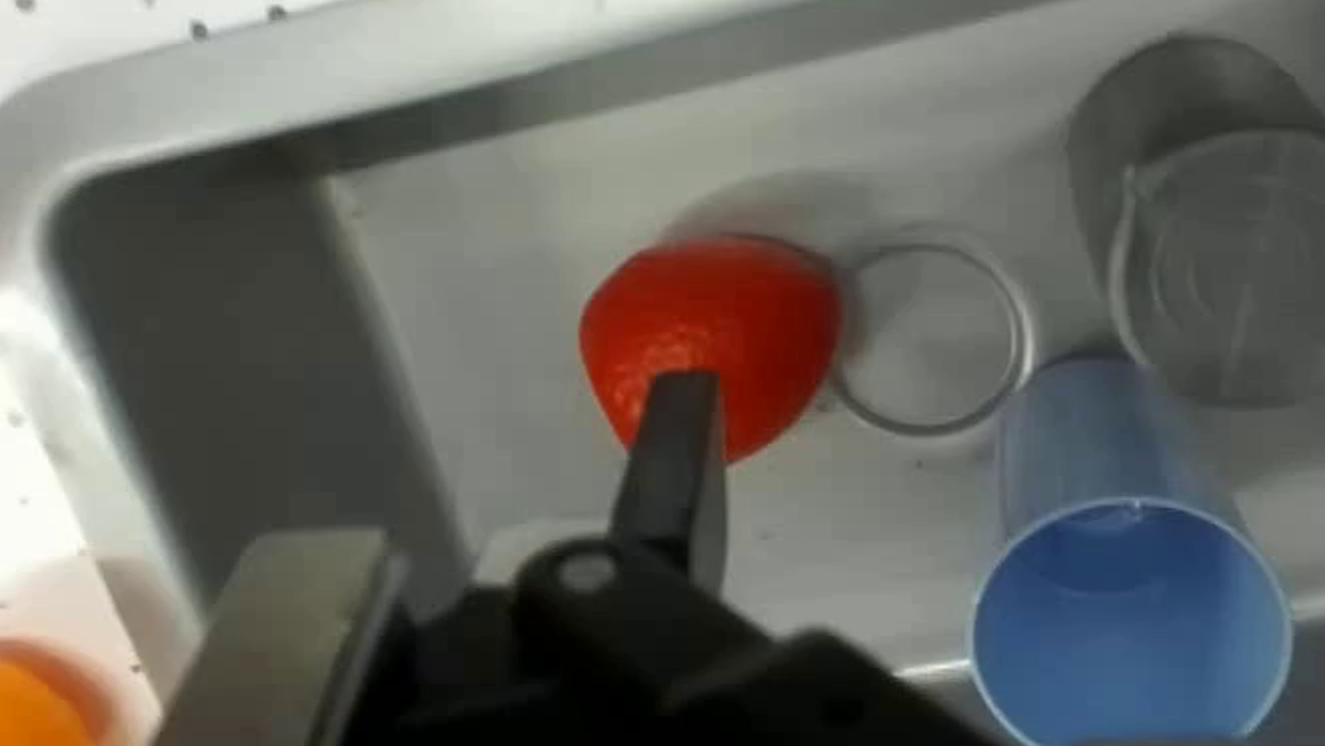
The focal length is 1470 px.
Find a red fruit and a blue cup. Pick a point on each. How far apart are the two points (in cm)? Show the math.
Red fruit: pixel (714, 305), depth: about 24.9 cm
Blue cup: pixel (1132, 629), depth: about 23.0 cm
Gap in the image plane: about 8.4 cm
Depth gap = 24.9 - 23.0 = 1.9 cm
Total distance = sqrt(gap in the image plane^2 + depth gap^2) = sqrt(8.4^2 + 1.9^2) = 8.6 cm
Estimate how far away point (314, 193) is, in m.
0.278
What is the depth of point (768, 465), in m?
0.292
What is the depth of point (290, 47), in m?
0.199
